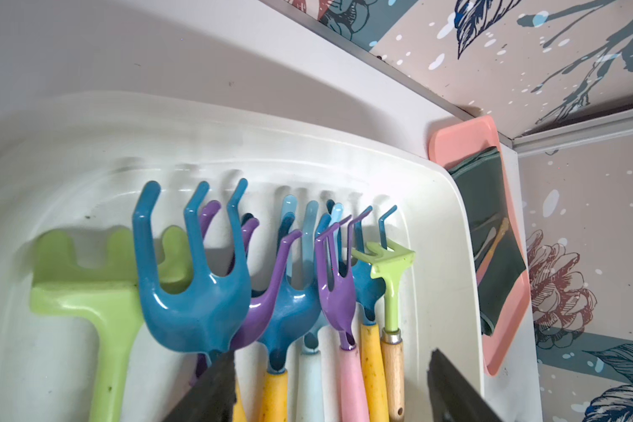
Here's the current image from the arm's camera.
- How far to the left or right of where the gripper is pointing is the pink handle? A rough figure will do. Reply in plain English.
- Compared with the fingertips, the pink handle sits off to the side by 0.02 metres right.
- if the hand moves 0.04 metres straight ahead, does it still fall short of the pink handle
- yes
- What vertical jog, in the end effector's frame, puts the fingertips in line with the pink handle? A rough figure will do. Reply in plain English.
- Seen from the wrist camera, the pink handle sits off the gripper axis vertically, at 0.17 metres down.
